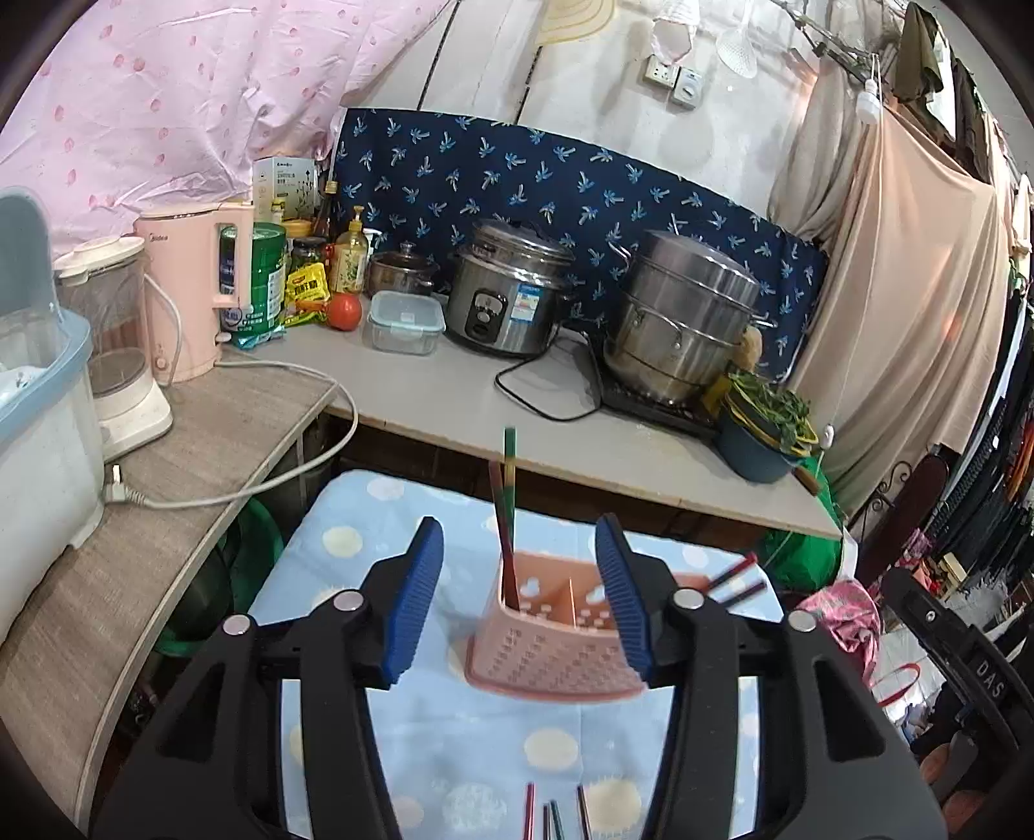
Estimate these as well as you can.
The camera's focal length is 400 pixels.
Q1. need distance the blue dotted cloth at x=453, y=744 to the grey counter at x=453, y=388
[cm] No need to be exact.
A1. roughly 54 cm

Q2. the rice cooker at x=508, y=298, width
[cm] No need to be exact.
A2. Just about 23 cm.

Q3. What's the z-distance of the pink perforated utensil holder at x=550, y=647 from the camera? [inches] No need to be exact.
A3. Estimated at 10 in.

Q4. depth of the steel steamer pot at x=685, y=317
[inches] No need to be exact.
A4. Roughly 26 in.

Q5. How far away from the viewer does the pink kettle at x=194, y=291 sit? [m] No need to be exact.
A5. It's about 0.38 m away.

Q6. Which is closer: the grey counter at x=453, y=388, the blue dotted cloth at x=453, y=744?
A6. The blue dotted cloth is closer to the camera.

